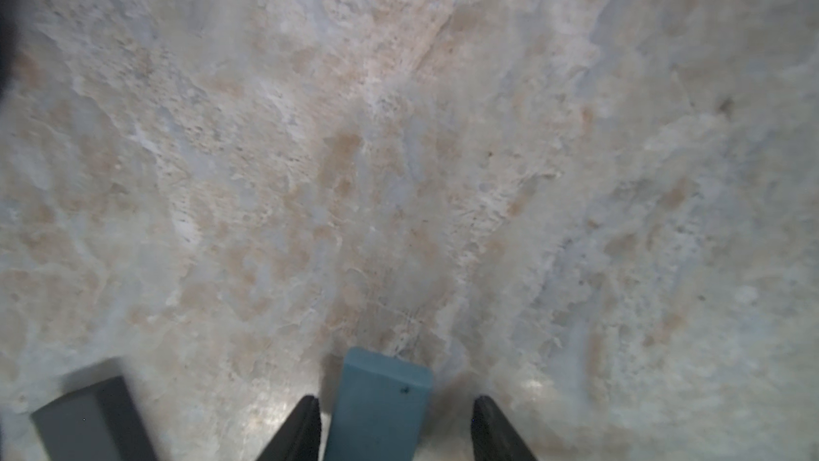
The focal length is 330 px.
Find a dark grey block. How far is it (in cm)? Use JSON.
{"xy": [88, 426], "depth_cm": 9.9}
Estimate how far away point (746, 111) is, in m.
0.084
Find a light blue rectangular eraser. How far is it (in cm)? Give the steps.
Location: (386, 387)
Edges: (329, 429), (414, 450)
Size in pixels = √((414 - 329)² + (450 - 429)²) = 88 px
Actual size ≈ 2.4 cm
Distance from the camera = focal length · actual size / size in pixels = 330 · 2.4 / 88 = 9.0 cm
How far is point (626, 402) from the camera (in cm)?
9.4
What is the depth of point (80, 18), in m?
0.095
